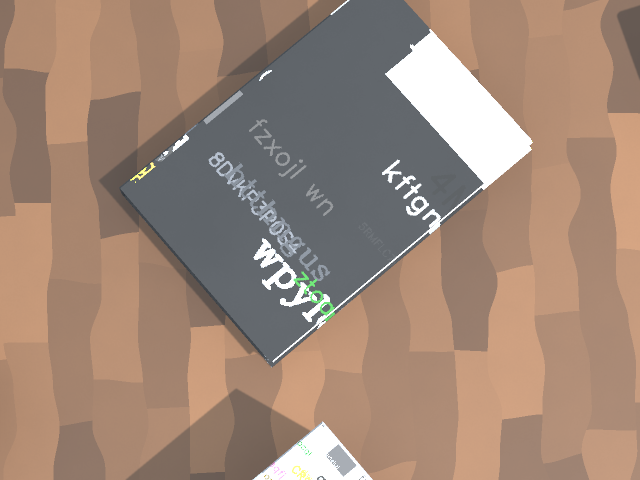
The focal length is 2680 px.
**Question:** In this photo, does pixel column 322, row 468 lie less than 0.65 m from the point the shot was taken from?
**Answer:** no

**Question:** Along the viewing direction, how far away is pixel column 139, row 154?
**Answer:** 1.37 m

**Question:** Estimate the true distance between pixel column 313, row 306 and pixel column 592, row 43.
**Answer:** 0.20 m

